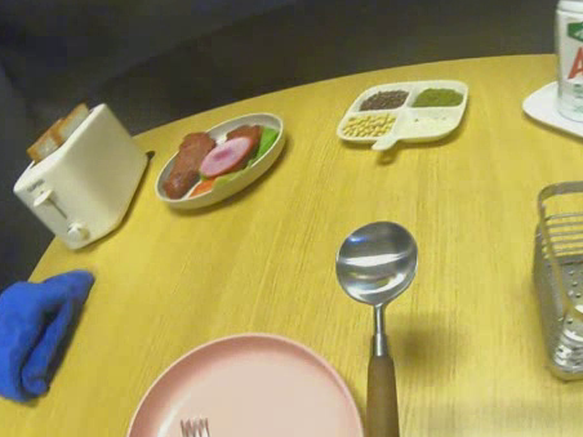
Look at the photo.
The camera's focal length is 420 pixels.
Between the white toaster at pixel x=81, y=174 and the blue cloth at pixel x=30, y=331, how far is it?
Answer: About 0.247 m.
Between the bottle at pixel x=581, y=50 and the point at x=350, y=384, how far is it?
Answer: About 0.437 m.
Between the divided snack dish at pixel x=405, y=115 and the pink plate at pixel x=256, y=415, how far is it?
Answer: About 0.423 m.
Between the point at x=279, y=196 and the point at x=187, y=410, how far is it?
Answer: About 0.281 m.
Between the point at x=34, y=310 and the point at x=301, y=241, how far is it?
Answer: About 0.333 m.
